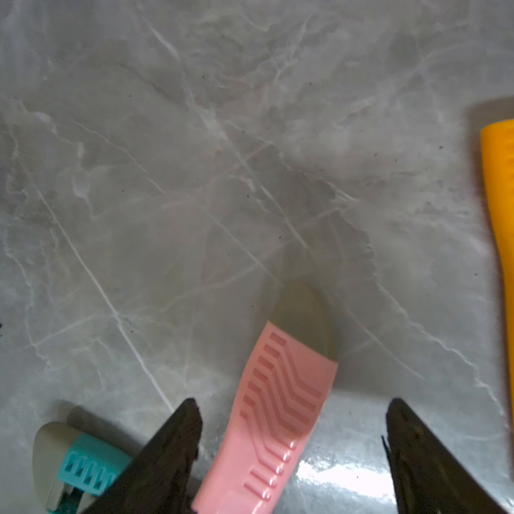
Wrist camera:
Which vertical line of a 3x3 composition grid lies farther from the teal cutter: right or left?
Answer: right
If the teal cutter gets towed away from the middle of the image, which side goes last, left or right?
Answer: right
